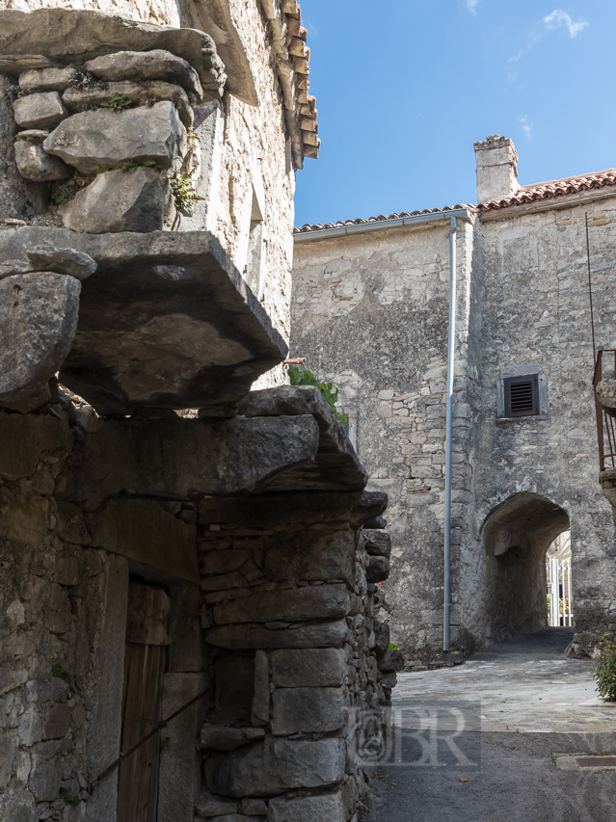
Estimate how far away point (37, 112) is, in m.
2.496
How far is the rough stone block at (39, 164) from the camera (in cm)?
248.0
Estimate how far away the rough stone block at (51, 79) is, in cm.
251.0
